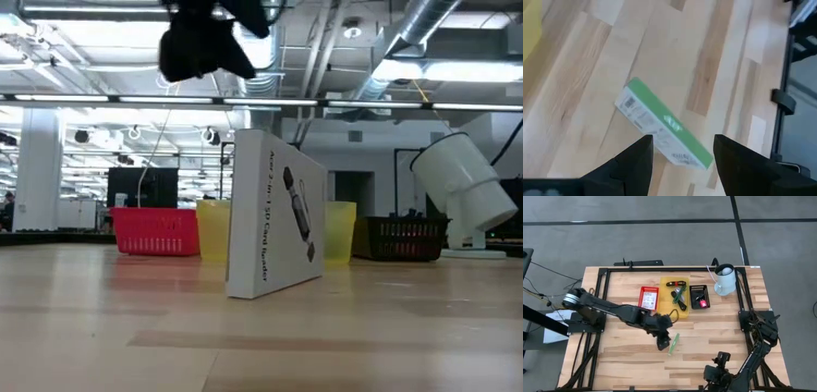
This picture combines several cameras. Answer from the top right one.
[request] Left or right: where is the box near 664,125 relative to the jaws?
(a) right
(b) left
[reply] b
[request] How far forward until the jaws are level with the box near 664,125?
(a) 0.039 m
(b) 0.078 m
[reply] b
